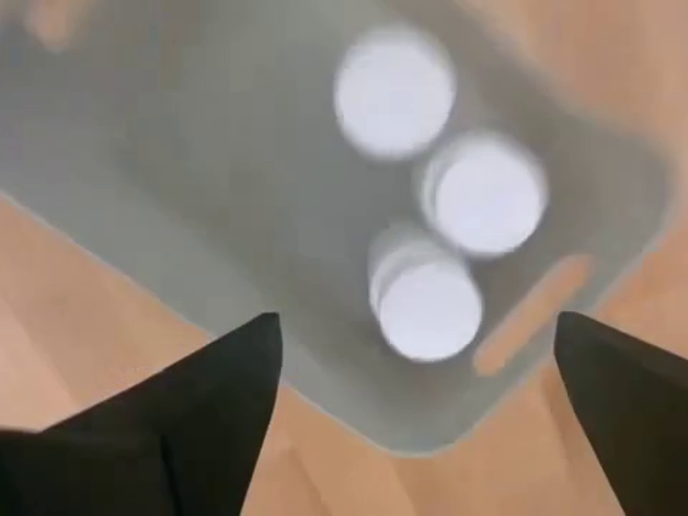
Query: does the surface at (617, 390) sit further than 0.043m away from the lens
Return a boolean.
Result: true
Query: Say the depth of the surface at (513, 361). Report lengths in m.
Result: 0.25m
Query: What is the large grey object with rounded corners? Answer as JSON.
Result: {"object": "tray"}
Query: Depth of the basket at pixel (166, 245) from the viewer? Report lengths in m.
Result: 0.23m
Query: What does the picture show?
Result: A blurry view from above of a grey tray holding white round-topped containers on a light wooden surface, with dark gripper fingers at the bottom corners.
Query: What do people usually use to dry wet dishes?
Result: A dish towel
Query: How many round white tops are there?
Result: Three
